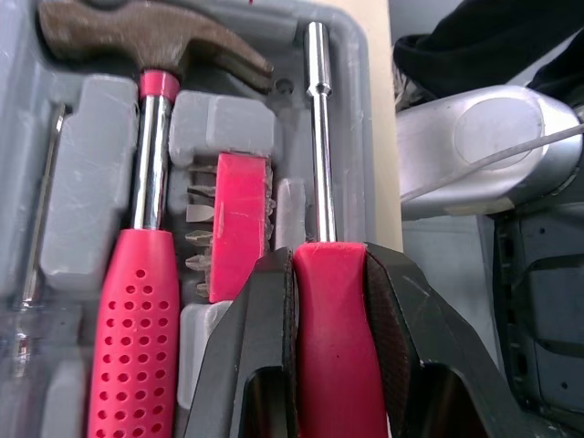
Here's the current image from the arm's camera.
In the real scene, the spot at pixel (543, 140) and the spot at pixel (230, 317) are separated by 25.8 cm, point to point.
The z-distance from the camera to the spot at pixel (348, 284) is 8.5 cm.
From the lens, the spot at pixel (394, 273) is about 7.8 cm away.
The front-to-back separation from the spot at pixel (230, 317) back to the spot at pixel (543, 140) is 17.2 cm.
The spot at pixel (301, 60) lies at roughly 13.8 cm from the camera.
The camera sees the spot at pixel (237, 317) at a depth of 7.0 cm.
